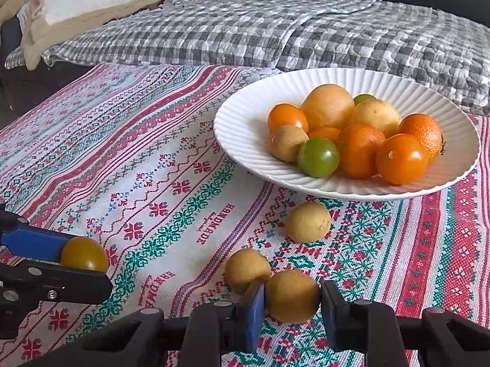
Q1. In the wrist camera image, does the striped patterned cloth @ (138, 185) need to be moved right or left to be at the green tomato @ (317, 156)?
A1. right

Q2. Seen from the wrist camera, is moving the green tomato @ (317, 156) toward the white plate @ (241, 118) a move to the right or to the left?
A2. left

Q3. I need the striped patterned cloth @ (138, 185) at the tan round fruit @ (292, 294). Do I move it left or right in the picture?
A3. right

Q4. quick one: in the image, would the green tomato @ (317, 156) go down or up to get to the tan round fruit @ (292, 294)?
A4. down

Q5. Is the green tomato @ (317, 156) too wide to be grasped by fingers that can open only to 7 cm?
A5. no

